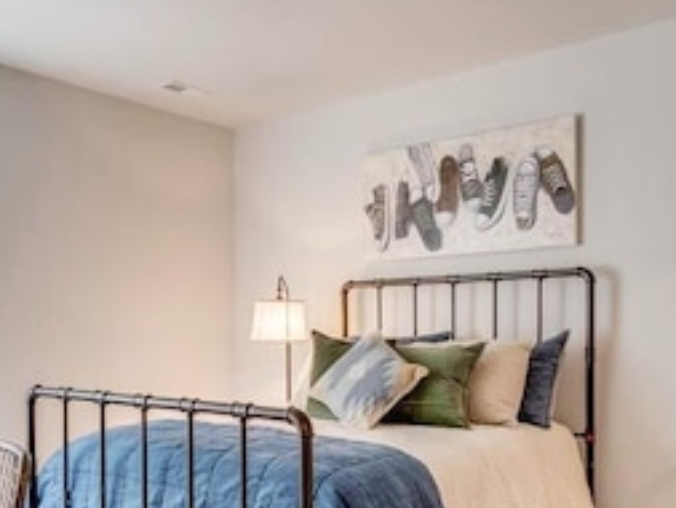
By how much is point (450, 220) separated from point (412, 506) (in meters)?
2.01

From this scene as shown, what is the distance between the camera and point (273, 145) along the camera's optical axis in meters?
4.92

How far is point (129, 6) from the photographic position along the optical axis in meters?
3.22

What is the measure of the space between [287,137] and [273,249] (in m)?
0.67

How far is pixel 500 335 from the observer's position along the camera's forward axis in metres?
3.95

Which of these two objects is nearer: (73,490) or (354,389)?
(73,490)

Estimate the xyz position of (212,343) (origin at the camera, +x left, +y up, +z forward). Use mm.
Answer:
(772, -555, 4828)

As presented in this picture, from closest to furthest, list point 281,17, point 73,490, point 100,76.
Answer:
point 73,490, point 281,17, point 100,76

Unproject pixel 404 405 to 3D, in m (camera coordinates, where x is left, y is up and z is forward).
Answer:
(-0.28, -0.64, 3.36)

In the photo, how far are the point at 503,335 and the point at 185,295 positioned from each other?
1854 millimetres

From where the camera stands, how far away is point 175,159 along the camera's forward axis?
185 inches

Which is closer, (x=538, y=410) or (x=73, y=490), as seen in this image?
(x=73, y=490)

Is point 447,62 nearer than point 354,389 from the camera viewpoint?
No

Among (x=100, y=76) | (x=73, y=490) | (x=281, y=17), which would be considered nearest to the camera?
(x=73, y=490)

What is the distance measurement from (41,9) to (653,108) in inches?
101

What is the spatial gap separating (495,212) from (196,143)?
187 centimetres

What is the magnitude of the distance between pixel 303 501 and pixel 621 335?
204 centimetres

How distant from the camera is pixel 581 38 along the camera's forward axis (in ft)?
12.4

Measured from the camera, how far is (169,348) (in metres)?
4.55

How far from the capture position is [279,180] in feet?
16.0

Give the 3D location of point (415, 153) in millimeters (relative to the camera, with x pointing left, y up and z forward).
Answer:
(-390, 501, 4287)

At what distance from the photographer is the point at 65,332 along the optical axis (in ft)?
13.1

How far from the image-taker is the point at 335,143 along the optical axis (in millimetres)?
4650
